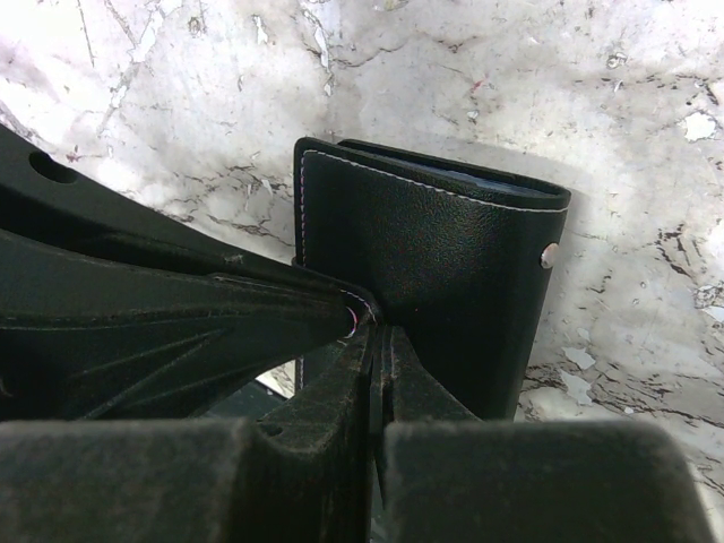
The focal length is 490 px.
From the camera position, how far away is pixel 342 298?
0.484 feet

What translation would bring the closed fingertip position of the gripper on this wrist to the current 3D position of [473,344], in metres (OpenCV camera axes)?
(0.025, 0.001, -0.017)

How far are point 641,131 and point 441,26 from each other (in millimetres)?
55

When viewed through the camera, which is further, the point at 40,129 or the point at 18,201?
the point at 40,129

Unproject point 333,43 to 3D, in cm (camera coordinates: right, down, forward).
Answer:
(-0.8, -6.6, 14.3)

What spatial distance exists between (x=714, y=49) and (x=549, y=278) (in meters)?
0.06

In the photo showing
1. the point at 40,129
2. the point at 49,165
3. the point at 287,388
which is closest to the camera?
the point at 49,165

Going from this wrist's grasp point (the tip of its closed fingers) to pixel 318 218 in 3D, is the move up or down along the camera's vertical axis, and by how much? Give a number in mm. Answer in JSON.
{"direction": "up", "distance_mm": 35}

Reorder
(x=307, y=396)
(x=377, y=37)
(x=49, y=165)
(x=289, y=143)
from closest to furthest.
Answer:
(x=307, y=396), (x=49, y=165), (x=377, y=37), (x=289, y=143)

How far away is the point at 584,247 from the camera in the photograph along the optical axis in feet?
0.40

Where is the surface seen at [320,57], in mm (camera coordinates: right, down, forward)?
(-12, -64, 147)

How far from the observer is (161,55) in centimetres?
18.6

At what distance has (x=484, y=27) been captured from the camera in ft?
0.38

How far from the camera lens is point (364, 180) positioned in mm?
132

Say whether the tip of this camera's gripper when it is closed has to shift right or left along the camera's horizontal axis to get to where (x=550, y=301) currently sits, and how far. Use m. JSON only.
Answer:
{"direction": "right", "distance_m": 0.047}

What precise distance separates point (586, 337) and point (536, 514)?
116 mm

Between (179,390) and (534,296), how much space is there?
0.319ft

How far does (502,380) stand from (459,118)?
7.3 cm

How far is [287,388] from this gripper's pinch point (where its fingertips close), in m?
0.09

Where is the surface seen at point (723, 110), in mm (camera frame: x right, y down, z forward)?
(75, -34, 96)

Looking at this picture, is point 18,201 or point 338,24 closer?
point 18,201

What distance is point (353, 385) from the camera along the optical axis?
0.10 metres

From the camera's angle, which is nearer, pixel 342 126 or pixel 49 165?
pixel 49 165

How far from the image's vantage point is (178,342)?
4.79 inches

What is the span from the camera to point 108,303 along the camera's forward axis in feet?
0.33

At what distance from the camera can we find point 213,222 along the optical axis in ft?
0.68

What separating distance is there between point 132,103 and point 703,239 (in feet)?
0.68
